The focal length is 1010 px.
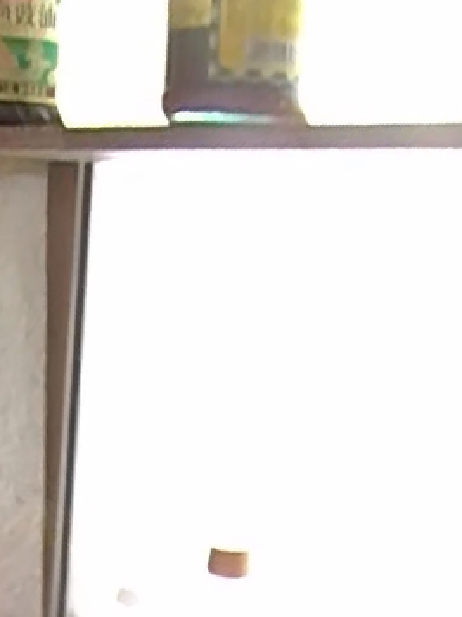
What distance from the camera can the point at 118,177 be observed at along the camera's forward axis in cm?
86.3

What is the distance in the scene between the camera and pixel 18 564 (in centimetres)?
87.9

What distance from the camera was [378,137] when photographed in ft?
1.586

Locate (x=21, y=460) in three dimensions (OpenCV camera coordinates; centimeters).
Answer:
(-17.7, 12.8, 85.1)

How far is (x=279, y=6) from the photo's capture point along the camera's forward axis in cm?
54.2

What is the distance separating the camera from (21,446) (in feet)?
2.814

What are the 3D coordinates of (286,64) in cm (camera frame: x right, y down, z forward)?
(3.0, -13.1, 54.7)

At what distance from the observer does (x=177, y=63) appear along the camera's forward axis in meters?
0.573

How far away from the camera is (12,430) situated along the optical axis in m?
0.868

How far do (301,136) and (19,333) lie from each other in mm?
409

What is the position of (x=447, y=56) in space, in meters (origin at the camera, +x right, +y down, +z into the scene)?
(0.161, -0.187, 0.758)

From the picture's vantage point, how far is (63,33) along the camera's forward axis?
2.463 ft

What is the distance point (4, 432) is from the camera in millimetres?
862
